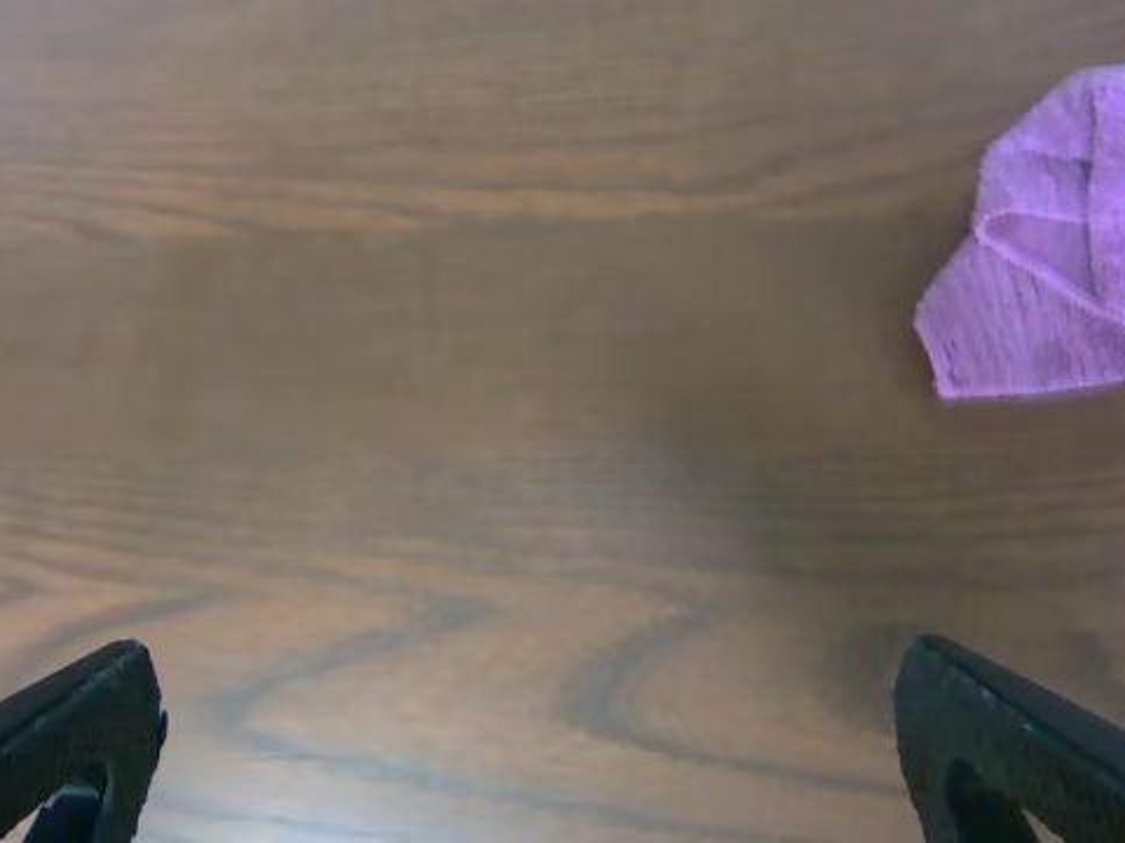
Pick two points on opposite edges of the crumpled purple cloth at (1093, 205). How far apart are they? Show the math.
Actual span ≈ 12.3 cm
Edges: (1093, 69), (1093, 389)
Span in pixels = 389 - 69 = 320 px
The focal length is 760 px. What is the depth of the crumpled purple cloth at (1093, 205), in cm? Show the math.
Distance from the camera = focal length · actual span / span in pixels = 760 · 12.3 / 320 = 29.2 cm
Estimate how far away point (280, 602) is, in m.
0.304
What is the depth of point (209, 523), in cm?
32.3
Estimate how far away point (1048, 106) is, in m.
0.308
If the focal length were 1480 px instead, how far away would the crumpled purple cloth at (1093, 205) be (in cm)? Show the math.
Distance from the camera = focal length · actual span / span in pixels = 1480 · 12.3 / 320 = 56.9 cm
